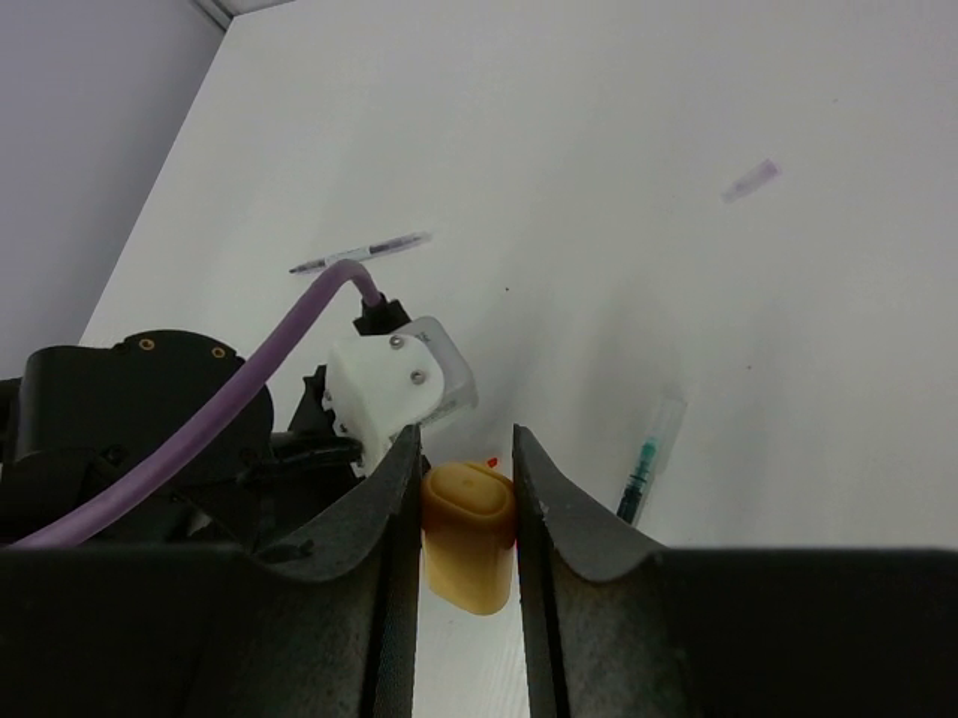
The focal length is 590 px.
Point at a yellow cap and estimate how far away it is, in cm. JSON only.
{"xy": [467, 500], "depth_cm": 12.3}
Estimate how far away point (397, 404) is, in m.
0.23
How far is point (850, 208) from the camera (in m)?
0.33
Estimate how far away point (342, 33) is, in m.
0.63
